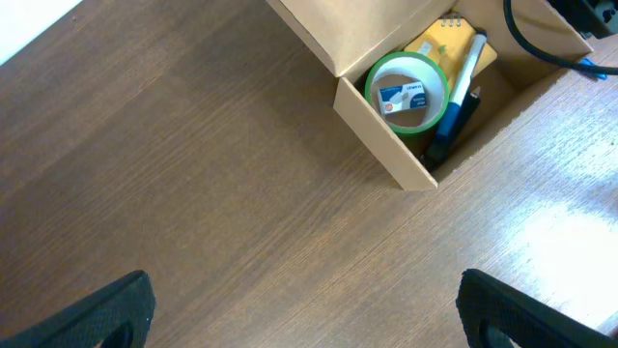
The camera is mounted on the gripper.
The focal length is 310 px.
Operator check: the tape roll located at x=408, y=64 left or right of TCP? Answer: Right
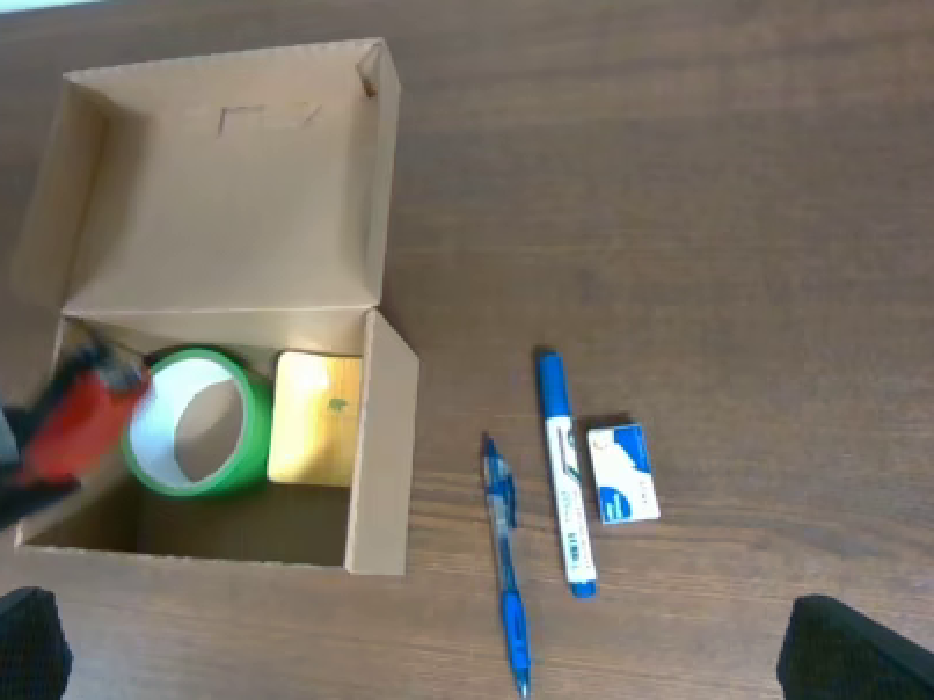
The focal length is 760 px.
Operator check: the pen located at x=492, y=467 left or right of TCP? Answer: Right
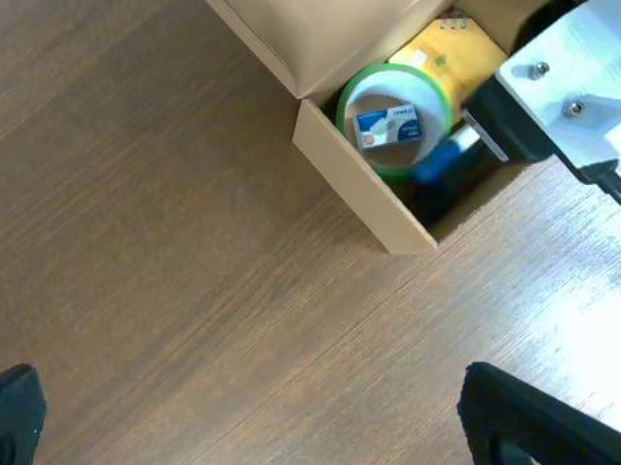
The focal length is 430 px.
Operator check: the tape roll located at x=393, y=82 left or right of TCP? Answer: Right
